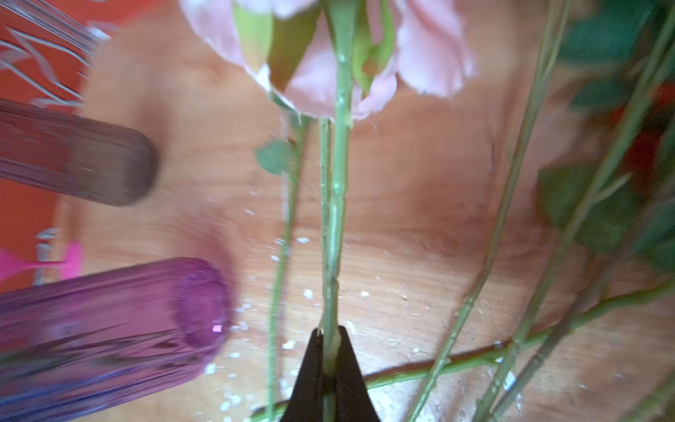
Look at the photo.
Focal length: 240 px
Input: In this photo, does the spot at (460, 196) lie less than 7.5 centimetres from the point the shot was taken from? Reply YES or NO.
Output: NO.
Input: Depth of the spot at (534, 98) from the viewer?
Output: It's roughly 14.9 centimetres from the lens.
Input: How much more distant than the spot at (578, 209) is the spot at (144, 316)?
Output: About 5.8 centimetres.
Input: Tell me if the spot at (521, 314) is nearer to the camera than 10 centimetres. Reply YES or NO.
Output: NO.
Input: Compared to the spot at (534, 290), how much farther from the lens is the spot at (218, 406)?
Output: Depth difference is 9.1 centimetres.
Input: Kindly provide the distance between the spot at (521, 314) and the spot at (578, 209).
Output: roughly 6.3 centimetres
